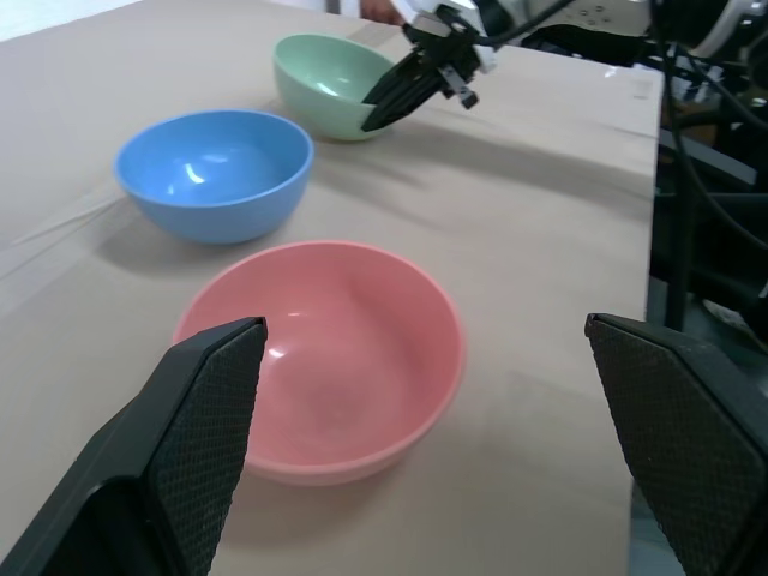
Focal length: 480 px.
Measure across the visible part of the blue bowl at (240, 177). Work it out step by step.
Real span: about 12.3 cm
Edge pixels: (117, 177), (307, 177)
Apparent span = 307 - 117 = 190 px
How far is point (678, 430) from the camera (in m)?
0.072
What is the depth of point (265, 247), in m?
0.335
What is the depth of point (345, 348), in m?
0.273
